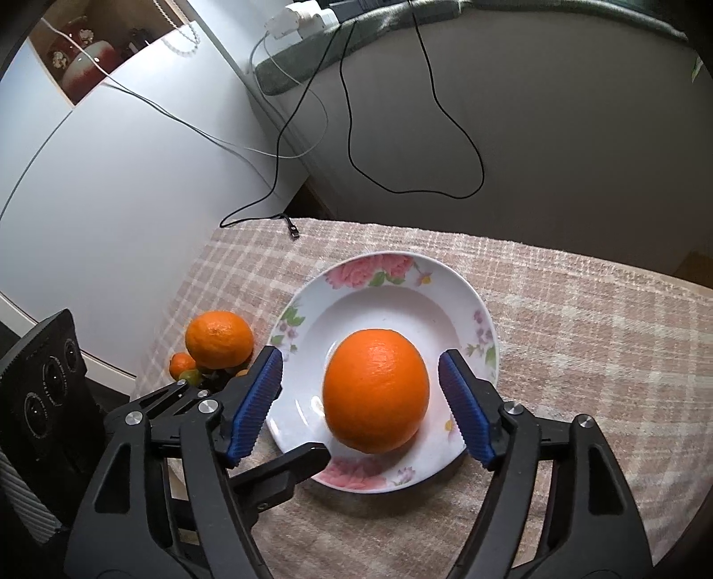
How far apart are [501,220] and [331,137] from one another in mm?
402

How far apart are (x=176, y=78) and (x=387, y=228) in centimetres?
50.4

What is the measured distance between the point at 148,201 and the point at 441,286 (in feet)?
1.595

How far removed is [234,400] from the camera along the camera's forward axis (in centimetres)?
7.6

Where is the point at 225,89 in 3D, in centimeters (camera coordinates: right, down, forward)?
(-27.7, -40.3, 42.2)

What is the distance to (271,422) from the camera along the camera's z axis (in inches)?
7.20

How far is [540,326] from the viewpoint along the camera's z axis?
0.168 metres

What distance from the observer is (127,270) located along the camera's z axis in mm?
355

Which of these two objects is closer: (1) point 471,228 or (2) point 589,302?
(2) point 589,302

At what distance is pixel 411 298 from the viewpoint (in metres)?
0.209

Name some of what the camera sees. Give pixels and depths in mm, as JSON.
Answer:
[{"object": "cloth-covered desk", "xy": [579, 356], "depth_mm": 142}, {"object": "floral plate", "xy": [445, 307], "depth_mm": 187}, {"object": "large orange", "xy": [376, 389], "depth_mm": 131}]

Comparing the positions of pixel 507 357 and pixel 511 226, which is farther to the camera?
pixel 511 226

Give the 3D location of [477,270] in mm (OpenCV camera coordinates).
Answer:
(100, -10, 215)

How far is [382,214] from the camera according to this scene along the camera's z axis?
27.34 inches

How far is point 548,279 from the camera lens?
0.181 metres

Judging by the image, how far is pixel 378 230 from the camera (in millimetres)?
288

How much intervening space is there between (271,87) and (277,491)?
2.003ft
